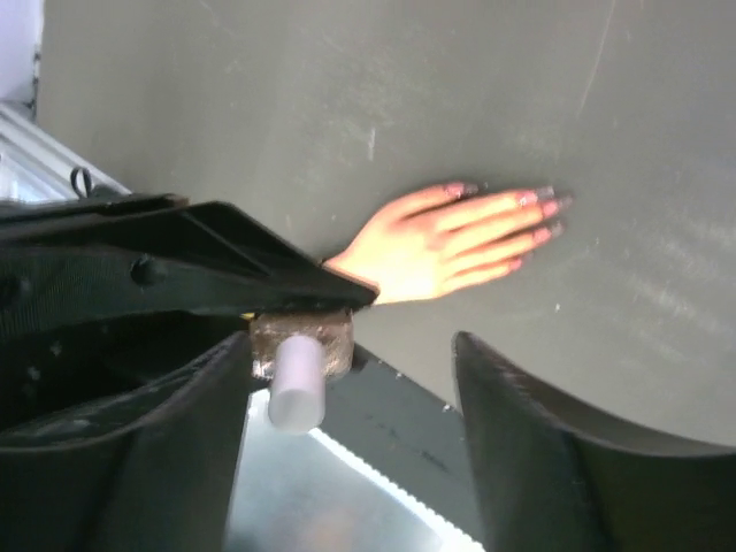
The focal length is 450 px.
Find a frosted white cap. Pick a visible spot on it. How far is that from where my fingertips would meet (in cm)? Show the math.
Where the fingertips would meet: at (356, 341), depth ≈ 14.9 cm
Frosted white cap: at (297, 385), depth ≈ 12.0 cm
Forward = object depth − fingertip depth = 12.0 − 14.9 = -2.9 cm
Right of the fingertips ≈ -1.5 cm
Down from the fingertips ≈ 0.8 cm
Total distance = √(forward² + right² + down²) = √((-2.9)² + (-1.5)² + 0.8²) = 3.4 cm
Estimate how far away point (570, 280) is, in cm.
34.6
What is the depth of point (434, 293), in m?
0.373
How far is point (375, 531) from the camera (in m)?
0.498
